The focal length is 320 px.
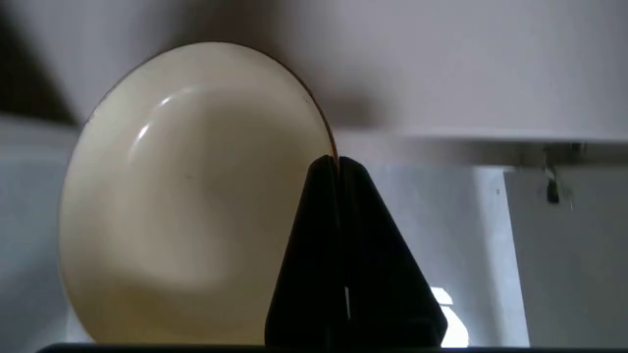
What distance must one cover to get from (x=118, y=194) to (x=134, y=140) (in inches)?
1.24

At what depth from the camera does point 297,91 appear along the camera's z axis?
0.509 ft

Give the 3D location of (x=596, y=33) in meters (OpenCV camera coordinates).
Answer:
(0.141, -0.071, 0.160)

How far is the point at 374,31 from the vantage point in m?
0.176

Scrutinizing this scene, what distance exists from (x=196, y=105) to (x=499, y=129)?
162mm

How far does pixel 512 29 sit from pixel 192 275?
0.215m

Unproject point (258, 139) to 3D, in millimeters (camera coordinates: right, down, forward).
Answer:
(-29, -19, 172)

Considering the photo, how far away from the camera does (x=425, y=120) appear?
6.76 inches

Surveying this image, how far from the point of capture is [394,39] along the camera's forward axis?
17.4 cm

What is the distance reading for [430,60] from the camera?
171 millimetres

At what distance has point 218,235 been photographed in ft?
0.594

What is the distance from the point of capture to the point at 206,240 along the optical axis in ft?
0.594

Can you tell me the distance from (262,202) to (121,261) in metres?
0.083

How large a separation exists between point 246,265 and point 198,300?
0.032 meters

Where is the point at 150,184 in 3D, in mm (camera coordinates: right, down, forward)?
(-92, 5, 182)

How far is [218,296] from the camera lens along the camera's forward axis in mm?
174

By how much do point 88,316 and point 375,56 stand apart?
0.646ft

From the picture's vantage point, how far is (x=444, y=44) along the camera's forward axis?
17.0cm
